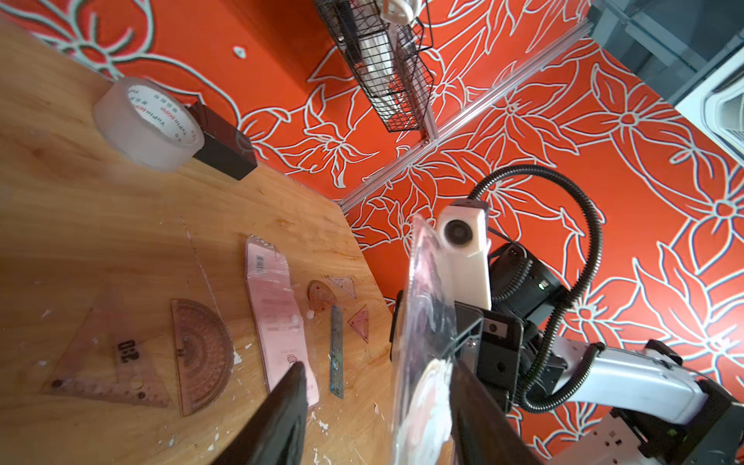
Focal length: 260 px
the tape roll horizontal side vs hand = Left
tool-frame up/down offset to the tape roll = Up by 2.2 inches
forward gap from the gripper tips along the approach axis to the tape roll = 9.5 inches
